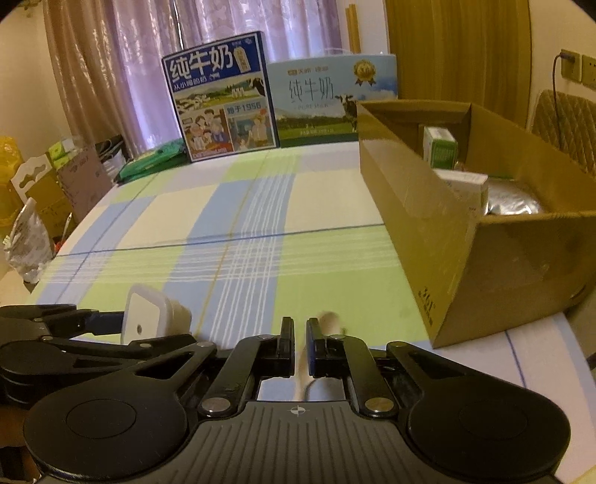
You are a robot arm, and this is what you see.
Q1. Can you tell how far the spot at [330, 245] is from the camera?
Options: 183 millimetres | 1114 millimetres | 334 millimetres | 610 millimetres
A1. 334 millimetres

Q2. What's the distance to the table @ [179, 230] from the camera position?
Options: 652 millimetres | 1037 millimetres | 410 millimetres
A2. 410 millimetres

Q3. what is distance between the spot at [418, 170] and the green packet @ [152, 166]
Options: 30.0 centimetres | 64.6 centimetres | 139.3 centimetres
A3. 64.6 centimetres

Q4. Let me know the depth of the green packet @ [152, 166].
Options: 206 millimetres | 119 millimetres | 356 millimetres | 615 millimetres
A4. 615 millimetres

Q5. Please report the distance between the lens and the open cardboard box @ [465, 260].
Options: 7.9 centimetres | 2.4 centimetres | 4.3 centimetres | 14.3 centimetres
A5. 14.3 centimetres

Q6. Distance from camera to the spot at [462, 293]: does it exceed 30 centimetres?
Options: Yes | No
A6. No

